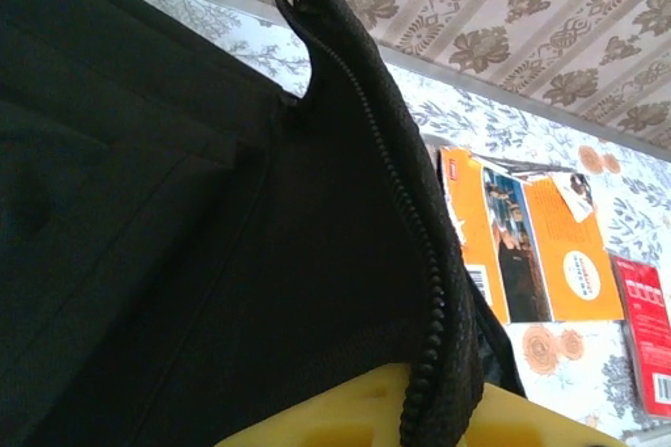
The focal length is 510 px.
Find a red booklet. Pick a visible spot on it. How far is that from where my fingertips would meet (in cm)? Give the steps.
Where the fingertips would meet: at (417, 392), depth ~ 9.4 cm
Red booklet: at (648, 336), depth ~ 51.3 cm
Ahead = object depth - fingertip depth = 51.3 - 9.4 = 41.9 cm
Right of the fingertips ~ 24.1 cm
Down from the fingertips ~ 9.8 cm
Distance = sqrt(ahead**2 + right**2 + down**2) = sqrt(41.9**2 + 24.1**2 + 9.8**2) = 49.3 cm
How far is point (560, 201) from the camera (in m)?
0.530
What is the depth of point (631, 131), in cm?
72.1
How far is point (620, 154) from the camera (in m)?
0.659
